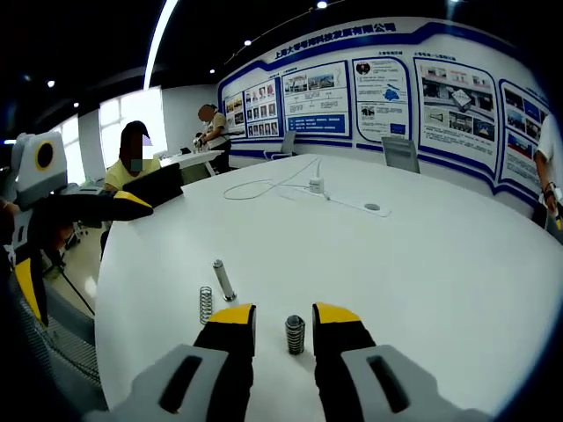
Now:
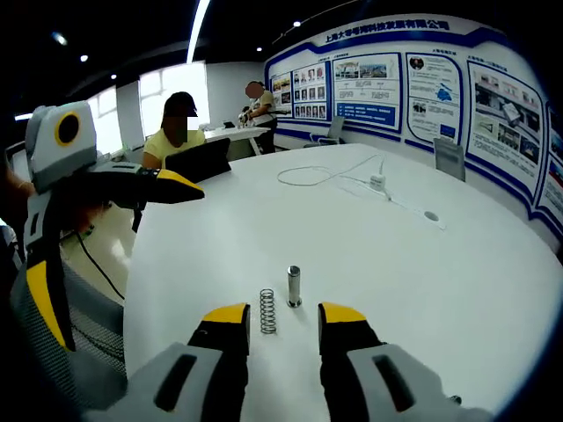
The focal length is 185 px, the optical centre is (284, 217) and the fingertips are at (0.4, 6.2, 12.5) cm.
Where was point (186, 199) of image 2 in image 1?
[139, 216]
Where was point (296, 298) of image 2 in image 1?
[231, 292]
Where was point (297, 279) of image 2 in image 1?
[222, 270]
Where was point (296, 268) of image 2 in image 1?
[219, 261]
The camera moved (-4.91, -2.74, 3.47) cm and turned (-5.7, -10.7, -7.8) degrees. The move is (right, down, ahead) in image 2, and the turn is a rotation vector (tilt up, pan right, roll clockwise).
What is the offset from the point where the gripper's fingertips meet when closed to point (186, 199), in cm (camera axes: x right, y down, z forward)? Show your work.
Match in image 1: (139, 216)
Lens distortion: too large to triangulate
Depth by eye ≈ 15.7 cm
Right of the camera ≈ -9.4 cm
Down from the camera ≈ -1.8 cm
Offset = (right, down, depth) − fingertips = (-9.4, -1.8, 15.7) − (0.4, 6.2, 12.5) = (-9.8, -8.0, 3.2) cm
Between the fingers? no
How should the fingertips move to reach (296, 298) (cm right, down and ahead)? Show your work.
Match in image 1: (231, 292)
Lens distortion: too large to triangulate
Depth by eye ≈ 18.5 cm
Right of the camera ≈ 1.3 cm
Down from the camera ≈ 8.6 cm
Offset = (right, down, depth) − fingertips = (1.3, 8.6, 18.5) − (0.4, 6.2, 12.5) = (0.9, 2.4, 6.0) cm
Between the fingers? no
